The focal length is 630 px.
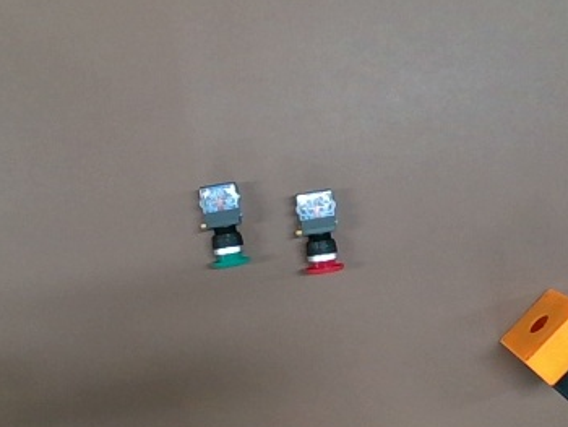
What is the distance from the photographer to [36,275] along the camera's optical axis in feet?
2.046

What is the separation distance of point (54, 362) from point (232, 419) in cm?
19.2

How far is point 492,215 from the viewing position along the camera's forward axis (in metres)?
0.609

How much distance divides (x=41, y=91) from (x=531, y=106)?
465 mm

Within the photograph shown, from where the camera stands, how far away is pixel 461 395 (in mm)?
625

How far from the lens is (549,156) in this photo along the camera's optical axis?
604mm

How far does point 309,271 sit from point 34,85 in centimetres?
31.6

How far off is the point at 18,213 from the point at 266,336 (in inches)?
10.77

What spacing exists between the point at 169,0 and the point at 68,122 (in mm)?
149

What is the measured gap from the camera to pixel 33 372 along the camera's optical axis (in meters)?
0.631

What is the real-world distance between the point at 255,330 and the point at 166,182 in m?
0.170

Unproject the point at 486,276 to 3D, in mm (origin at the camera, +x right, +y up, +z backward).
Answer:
(199, -63, -614)

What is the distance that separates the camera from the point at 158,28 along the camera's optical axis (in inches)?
23.70

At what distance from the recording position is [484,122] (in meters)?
0.603

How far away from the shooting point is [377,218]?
0.612 metres

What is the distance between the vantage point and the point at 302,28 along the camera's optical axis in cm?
59.9

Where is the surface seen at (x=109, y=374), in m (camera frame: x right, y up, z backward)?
(-0.178, -0.164, -0.630)

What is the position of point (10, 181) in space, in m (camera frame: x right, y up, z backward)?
(-0.267, 0.031, -0.617)
